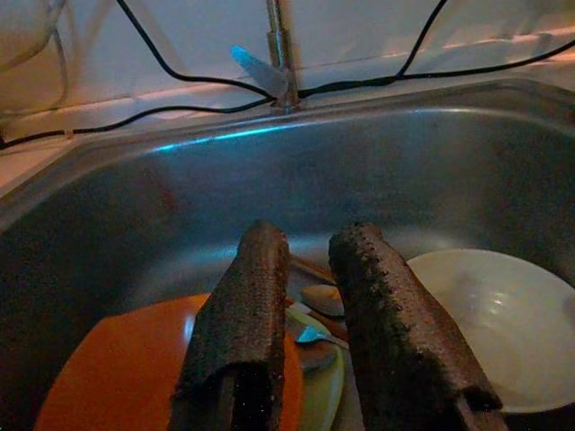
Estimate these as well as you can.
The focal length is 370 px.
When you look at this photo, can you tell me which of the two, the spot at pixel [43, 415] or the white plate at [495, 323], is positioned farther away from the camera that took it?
Looks like the white plate at [495, 323].
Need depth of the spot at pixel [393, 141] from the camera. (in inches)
15.7 inches, roughly.
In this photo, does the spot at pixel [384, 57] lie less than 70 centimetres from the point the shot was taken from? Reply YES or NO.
YES
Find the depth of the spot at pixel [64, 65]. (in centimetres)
The depth is 46.1 centimetres.
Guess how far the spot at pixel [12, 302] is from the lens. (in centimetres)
Close to 27.6 centimetres.
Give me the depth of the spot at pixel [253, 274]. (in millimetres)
It's roughly 73 millimetres from the lens.
